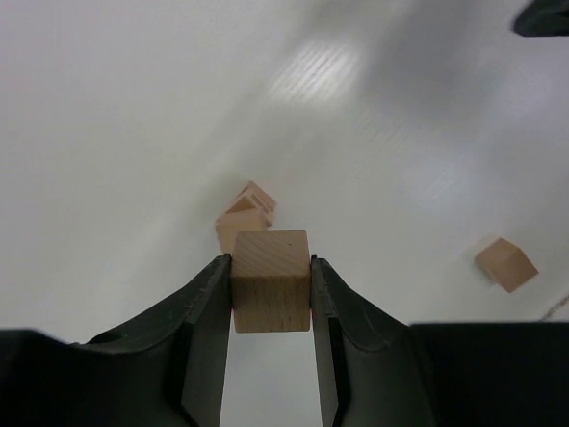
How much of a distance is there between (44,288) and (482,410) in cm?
41.2

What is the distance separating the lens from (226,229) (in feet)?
0.855

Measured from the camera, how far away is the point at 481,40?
28.9cm

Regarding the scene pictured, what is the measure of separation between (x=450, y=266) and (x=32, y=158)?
379 mm

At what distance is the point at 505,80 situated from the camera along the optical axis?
0.296m

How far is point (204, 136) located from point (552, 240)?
31.8 centimetres

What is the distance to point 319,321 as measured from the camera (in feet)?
0.336

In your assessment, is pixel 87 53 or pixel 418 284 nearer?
pixel 87 53

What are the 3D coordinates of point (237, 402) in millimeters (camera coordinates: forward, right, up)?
(384, -48, -194)

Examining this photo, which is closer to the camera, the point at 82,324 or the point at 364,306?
the point at 364,306

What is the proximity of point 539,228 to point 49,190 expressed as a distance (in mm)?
433

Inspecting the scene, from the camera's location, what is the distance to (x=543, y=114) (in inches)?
11.91

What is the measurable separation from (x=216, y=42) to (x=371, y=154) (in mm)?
153

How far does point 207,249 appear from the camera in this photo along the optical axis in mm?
341

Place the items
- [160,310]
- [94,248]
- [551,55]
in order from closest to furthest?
[160,310]
[551,55]
[94,248]

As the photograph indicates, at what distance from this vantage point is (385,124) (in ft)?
1.011

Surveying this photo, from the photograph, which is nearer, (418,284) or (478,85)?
(478,85)

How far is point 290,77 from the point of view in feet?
0.986

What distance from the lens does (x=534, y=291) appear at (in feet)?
1.128

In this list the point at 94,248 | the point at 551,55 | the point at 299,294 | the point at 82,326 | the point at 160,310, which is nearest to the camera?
the point at 160,310

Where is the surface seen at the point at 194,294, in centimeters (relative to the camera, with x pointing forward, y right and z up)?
(10.1, -2.4, -2.2)

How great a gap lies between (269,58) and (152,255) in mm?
200

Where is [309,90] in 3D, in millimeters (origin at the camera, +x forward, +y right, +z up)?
(303, 20, 99)
